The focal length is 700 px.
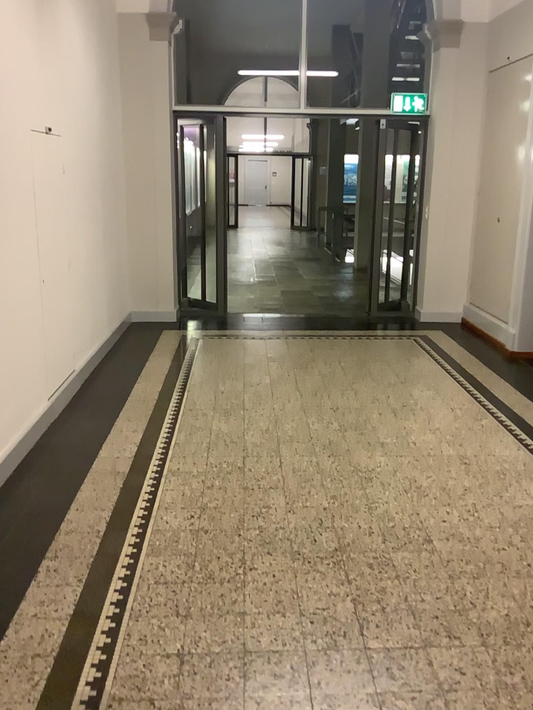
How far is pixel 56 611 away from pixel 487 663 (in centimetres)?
146

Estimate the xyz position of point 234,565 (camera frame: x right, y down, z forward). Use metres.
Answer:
(-0.13, 0.83, 2.79)

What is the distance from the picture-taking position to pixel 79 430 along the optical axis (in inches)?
165

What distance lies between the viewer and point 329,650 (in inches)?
90.6

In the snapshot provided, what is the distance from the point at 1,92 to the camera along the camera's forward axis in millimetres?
3393

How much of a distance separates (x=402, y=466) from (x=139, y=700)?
6.63 feet

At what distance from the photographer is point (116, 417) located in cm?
442

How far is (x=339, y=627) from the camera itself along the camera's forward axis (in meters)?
2.42

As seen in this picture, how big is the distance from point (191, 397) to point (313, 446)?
1.15 m

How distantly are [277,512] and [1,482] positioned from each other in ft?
4.47

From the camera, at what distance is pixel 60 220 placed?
4502 mm

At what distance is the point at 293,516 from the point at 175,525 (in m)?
0.53

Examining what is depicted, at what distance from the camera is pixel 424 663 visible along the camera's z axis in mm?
2247

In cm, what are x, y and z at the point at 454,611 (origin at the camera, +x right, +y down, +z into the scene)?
(67, 92, 251)

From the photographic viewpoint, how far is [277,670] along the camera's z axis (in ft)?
7.25

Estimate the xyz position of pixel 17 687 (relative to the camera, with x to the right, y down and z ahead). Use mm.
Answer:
(-741, 989, 2130)

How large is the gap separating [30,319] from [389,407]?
7.65 feet

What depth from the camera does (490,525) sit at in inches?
123
